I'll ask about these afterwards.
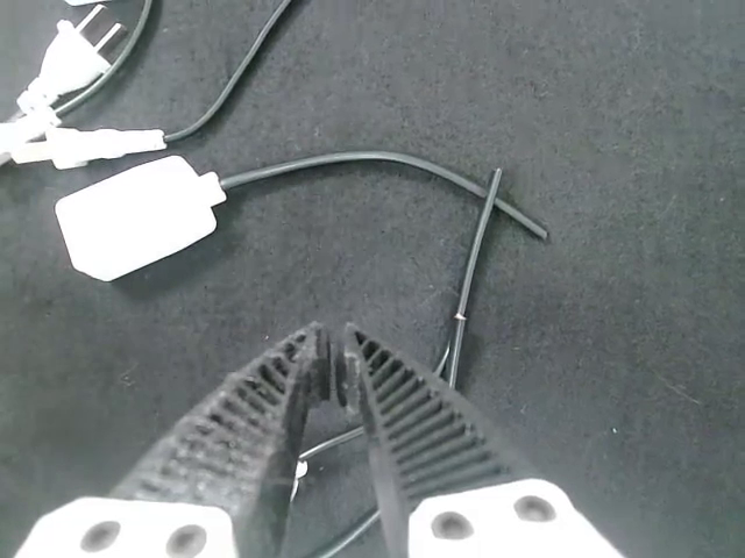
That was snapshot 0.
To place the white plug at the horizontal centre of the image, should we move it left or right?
Right.
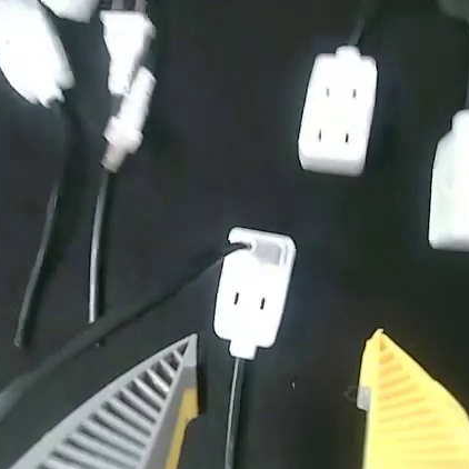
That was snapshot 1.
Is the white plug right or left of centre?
Right.
